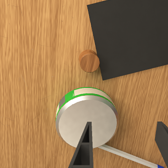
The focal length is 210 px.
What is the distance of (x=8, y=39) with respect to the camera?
0.865ft

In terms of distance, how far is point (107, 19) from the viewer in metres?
0.262

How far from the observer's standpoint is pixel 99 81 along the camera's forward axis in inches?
11.66

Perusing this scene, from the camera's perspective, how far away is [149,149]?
1.155 feet

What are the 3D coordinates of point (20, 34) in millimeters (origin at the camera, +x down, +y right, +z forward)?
(-61, -78, 262)

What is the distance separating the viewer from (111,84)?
0.300 metres

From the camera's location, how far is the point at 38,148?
33.2cm

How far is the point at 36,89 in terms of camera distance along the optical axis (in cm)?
29.3

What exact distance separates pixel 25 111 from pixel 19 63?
71 mm

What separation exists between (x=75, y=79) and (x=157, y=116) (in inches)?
5.56

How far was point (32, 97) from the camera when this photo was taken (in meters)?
0.297

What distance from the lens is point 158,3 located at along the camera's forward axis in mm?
260

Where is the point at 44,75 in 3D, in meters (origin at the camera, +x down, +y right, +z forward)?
(-0.012, -0.053, 0.286)

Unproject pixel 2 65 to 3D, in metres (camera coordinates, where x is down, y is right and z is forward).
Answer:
(-0.024, -0.104, 0.276)
